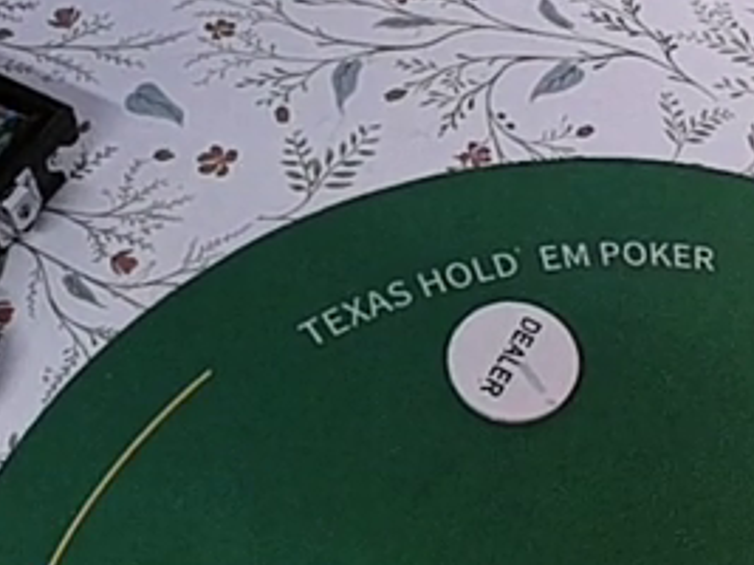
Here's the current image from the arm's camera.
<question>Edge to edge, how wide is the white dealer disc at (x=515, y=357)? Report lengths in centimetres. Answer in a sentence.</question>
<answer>A grasp on the white dealer disc at (x=515, y=357) requires a jaw opening of about 4.8 cm.</answer>
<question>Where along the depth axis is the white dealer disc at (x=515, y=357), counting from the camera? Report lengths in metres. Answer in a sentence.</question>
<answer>From where the picture was taken, the white dealer disc at (x=515, y=357) is about 0.334 m away.</answer>
